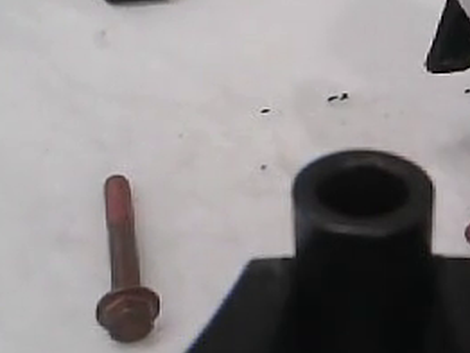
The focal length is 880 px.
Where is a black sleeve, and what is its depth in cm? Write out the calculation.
Location: (363, 246)
Edge pixels: (293, 289), (433, 289)
Span in the image = 433 - 293 = 140 px
Real span ≈ 1.7 cm
Distance from the camera = focal length · real span / span in the image = 880 · 1.7 / 140 = 10.7 cm
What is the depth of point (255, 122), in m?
0.37
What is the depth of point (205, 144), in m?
0.36
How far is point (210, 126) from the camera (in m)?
0.37
